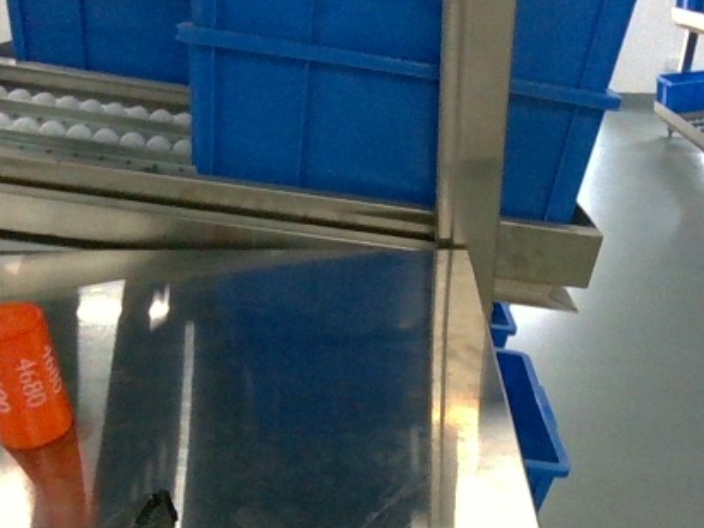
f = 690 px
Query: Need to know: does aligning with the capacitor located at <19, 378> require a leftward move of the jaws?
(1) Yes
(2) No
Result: 1
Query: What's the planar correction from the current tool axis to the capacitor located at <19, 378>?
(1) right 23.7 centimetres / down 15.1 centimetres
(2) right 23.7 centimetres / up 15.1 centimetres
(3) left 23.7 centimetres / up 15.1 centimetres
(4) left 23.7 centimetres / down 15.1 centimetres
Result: 4
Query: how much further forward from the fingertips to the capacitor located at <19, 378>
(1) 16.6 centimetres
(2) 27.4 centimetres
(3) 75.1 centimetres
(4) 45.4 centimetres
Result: 2
